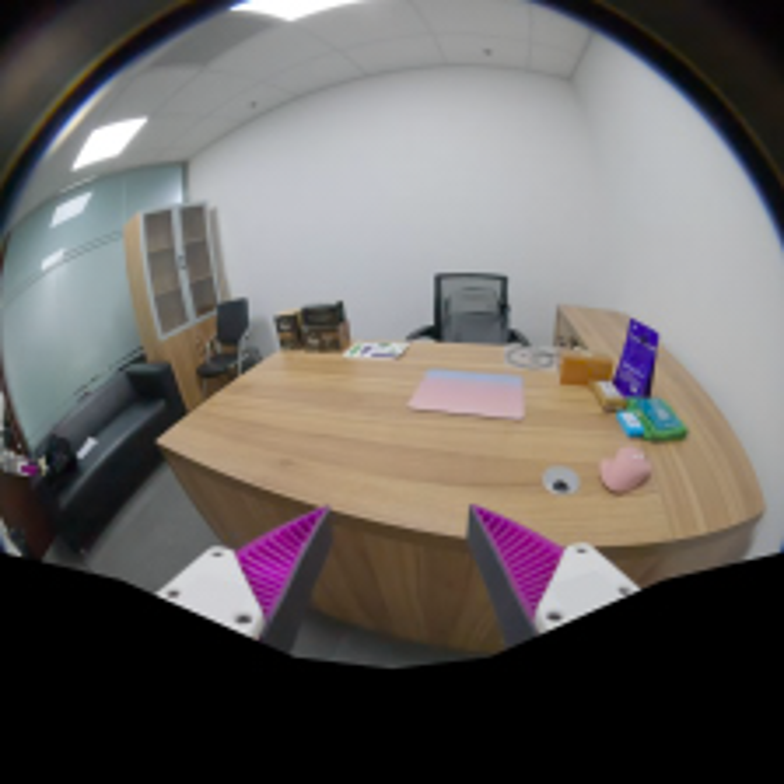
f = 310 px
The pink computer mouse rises 41 millimeters from the table.
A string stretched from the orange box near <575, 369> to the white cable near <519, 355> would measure 234 millimeters.
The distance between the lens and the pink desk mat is 720 millimeters.
